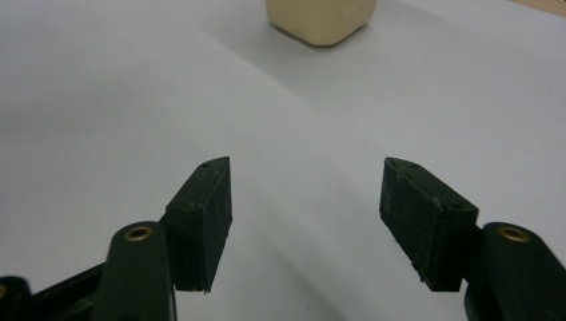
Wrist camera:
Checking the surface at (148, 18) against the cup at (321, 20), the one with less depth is the cup at (321, 20).
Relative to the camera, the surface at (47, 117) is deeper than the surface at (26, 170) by 28 mm.
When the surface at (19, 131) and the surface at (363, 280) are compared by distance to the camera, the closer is the surface at (363, 280).
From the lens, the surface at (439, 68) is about 238 mm away.
